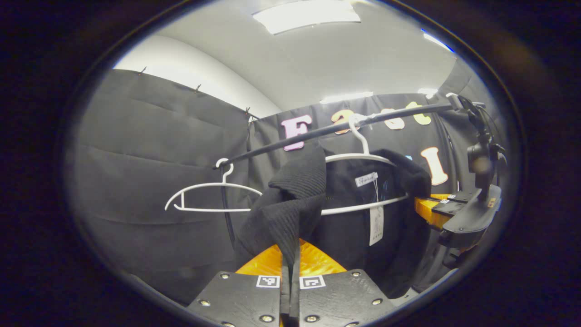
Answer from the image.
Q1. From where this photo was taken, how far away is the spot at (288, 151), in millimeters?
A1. That's 1222 mm.

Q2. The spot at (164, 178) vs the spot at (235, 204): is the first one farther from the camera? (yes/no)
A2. no

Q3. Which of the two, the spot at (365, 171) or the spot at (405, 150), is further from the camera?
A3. The spot at (405, 150) is more distant.

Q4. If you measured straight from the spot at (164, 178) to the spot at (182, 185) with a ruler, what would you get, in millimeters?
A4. Best guess: 141 mm.

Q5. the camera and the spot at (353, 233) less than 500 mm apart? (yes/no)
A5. yes

